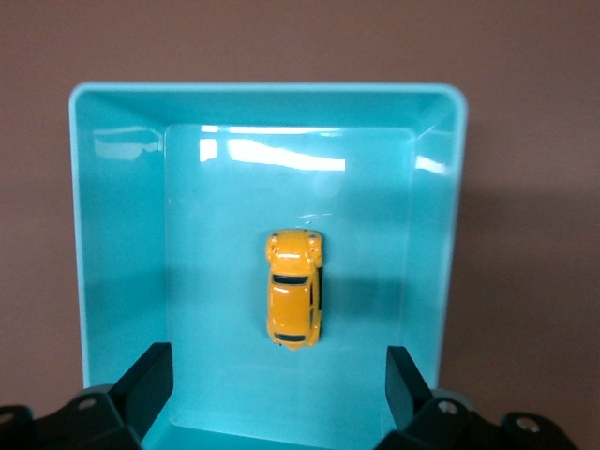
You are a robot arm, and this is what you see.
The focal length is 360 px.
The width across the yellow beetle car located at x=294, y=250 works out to 4.4cm.
